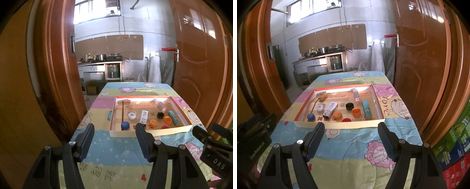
closest to lens, the shallow box @ 339,125 or the point at 317,51 ... The shallow box @ 339,125
the point at 331,123 depth ... 24.7cm
the point at 416,60 farther than the point at 342,97 by ... 11.6cm
viewer distance to the point at 418,91 ... 55.8cm
estimated depth of the point at 354,32 ... 167.1cm
the point at 400,79 camera depth ... 93.2cm
